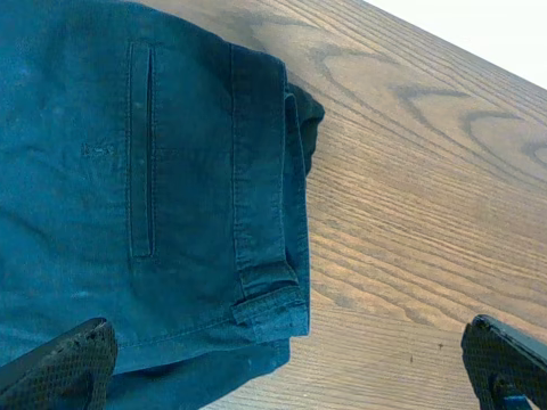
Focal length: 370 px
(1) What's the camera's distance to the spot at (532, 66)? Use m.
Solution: about 0.462 metres
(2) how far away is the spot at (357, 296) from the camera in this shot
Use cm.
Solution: about 36.4 centimetres
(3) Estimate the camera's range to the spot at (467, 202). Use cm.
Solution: about 42.6 centimetres
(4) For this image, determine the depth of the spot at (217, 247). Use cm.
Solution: about 25.0 centimetres
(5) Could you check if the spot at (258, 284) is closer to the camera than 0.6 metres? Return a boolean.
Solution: true
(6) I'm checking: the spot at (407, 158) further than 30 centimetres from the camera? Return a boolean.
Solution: true
